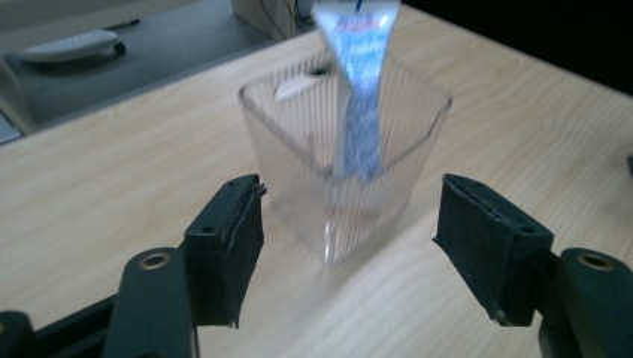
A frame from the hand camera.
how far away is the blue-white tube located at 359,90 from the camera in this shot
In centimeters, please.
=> 21.0 cm
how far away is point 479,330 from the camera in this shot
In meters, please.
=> 0.216 m
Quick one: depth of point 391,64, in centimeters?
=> 24.4 cm
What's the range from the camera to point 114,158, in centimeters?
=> 32.3 cm
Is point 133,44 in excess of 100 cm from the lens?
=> yes
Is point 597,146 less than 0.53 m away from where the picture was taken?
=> yes
